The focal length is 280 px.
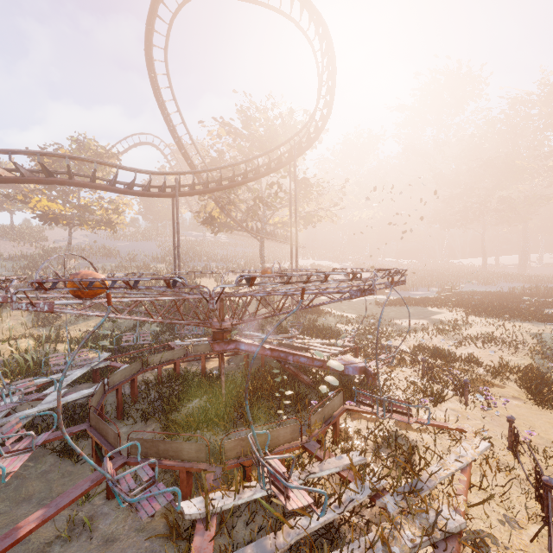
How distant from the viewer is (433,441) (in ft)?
21.2

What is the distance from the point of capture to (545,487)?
4.35m

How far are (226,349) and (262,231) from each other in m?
24.2

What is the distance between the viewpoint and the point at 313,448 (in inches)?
208

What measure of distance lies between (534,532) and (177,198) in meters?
17.4

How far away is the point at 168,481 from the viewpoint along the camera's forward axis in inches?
230

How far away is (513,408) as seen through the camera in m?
7.82

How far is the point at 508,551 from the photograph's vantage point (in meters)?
3.91

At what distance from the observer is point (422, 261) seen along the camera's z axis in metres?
65.3

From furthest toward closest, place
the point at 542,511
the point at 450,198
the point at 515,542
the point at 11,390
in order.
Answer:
1. the point at 450,198
2. the point at 11,390
3. the point at 542,511
4. the point at 515,542

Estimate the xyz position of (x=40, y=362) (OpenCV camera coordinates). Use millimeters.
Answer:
(-11071, 4028, 12953)

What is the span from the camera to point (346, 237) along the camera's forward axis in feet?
203

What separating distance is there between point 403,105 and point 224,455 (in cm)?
7050

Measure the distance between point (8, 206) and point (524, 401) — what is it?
62.7m

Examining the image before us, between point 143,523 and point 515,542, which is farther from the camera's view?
point 143,523

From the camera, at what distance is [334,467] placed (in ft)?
15.3

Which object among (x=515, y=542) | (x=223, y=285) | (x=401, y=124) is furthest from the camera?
(x=401, y=124)

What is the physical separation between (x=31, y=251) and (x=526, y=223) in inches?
3445

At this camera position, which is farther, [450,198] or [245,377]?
[450,198]

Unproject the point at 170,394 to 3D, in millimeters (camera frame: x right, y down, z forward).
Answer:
(-3589, 3999, 9375)

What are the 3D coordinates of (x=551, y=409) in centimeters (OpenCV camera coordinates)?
(766, 369, 770)

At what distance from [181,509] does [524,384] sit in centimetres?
1138
